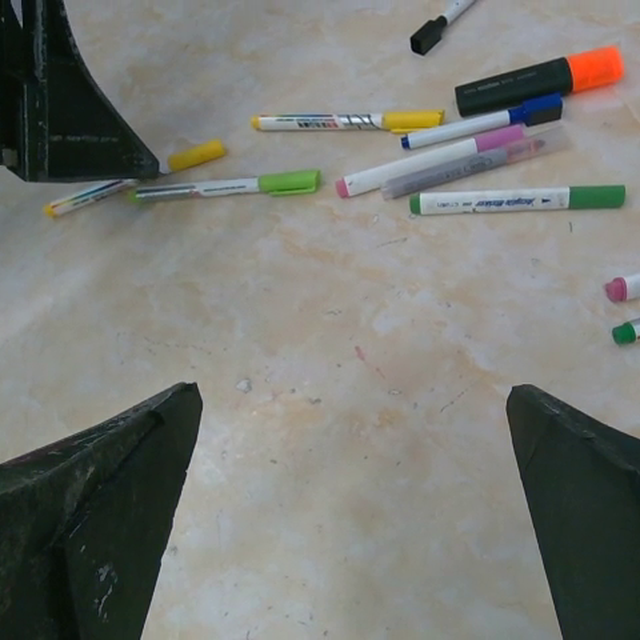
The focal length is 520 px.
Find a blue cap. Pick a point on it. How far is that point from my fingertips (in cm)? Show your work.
Where the fingertips would meet: pixel (354, 395), depth ≈ 14.9 cm
Blue cap: pixel (544, 110), depth ≈ 32.9 cm
Ahead = object depth - fingertip depth = 32.9 - 14.9 = 18.0 cm
Right of the fingertips ≈ 11.6 cm
Down from the fingertips ≈ -15.6 cm
Distance = √(ahead² + right² + down²) = √(18.0² + 11.6² + (-15.6)²) = 26.5 cm
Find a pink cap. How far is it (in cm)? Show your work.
Position in the image: (496, 139)
Edge pixels: (476, 145), (523, 130)
Apparent span = √((523 - 476)² + (145 - 130)²) = 49 px
Actual span ≈ 3.1 cm
Distance = focal length × actual span / apparent span = 520 × 3.1 / 49 = 32.9 cm
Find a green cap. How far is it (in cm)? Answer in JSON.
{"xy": [292, 183], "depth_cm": 34.4}
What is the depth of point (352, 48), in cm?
41.0
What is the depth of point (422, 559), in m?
0.235
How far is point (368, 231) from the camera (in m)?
0.325
